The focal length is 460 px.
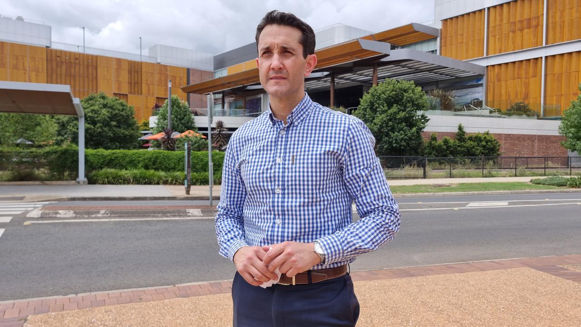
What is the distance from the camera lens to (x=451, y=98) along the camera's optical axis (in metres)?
40.2

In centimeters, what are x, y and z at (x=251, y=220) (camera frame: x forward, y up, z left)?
(205, -25, 17)

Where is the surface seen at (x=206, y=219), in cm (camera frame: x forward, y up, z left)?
(1112, -134, 203)

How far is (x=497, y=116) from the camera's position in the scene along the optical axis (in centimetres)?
3875

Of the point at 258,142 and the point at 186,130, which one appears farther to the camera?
the point at 186,130

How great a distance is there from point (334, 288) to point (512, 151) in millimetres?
40917

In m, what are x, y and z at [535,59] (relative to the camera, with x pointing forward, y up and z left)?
(44.50, 10.08, -23.75)

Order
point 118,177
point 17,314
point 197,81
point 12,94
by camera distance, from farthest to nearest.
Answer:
point 197,81
point 118,177
point 12,94
point 17,314

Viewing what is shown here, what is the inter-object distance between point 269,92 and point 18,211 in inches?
459

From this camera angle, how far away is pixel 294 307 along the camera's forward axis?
1893 mm

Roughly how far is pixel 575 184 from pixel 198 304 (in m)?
23.2

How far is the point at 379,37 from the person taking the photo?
144ft

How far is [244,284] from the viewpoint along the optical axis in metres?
2.03

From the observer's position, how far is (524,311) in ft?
14.3

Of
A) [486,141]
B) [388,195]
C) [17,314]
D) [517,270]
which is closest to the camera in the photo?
[388,195]

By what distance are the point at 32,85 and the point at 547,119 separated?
135 feet

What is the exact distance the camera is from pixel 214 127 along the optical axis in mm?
51375

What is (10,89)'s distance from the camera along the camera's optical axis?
16250mm

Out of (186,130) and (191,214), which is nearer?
(191,214)

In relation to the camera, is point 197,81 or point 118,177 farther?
point 197,81

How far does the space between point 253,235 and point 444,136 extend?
35143mm

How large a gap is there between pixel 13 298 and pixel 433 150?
104 ft

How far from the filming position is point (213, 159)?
22391mm
